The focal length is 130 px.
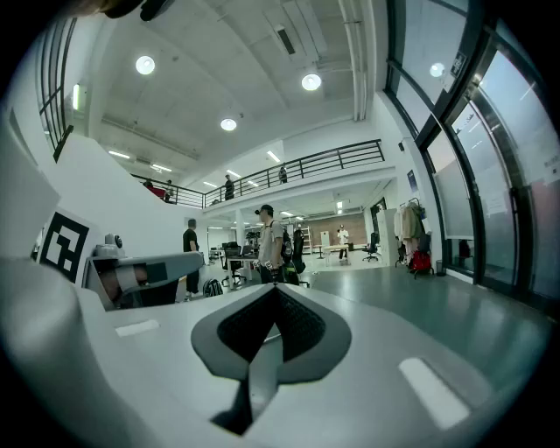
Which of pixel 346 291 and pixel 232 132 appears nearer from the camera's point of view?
pixel 346 291

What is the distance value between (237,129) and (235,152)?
3.305ft

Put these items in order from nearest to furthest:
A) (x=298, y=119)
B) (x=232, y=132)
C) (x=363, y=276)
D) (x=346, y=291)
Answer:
(x=346, y=291) → (x=363, y=276) → (x=298, y=119) → (x=232, y=132)

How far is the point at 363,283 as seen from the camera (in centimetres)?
214.6

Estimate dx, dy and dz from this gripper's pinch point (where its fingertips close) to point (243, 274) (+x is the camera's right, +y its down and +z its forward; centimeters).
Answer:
(-94.4, 144.3, 330.2)

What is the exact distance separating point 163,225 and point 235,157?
153.21 inches

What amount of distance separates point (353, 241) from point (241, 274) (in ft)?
19.746

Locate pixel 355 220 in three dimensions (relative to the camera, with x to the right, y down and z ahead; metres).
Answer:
(4.210, 0.063, 6.604)

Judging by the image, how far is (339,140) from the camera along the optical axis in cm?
360.6

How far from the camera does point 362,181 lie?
10.048 ft

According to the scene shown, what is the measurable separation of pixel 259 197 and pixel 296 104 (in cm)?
368.1

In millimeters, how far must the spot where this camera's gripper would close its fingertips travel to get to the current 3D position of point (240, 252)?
3244

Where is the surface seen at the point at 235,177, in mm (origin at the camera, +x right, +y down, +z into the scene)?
(-2764, -2770, 8145)

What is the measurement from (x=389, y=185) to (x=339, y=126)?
2495 millimetres

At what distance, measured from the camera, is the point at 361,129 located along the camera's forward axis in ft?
10.790

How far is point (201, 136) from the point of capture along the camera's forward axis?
188.26 inches

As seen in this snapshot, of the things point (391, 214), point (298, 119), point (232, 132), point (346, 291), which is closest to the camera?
point (346, 291)

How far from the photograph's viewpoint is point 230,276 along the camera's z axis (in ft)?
8.916

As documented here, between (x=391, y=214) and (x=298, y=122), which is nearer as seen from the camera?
(x=391, y=214)

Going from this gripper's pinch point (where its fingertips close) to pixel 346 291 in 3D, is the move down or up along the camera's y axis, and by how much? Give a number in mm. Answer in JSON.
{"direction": "down", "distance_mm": 1178}

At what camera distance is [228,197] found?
18.661 ft

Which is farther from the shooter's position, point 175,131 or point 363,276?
point 175,131

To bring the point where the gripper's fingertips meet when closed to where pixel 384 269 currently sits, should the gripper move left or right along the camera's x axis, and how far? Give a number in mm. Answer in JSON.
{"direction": "right", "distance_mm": 2542}

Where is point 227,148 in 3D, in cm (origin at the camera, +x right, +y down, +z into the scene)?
(-228.0, -323.5, 534.6)

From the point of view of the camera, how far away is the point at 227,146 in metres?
5.330

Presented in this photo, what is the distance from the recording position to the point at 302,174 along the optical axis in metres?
4.016

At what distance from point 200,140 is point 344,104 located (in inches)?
235.19
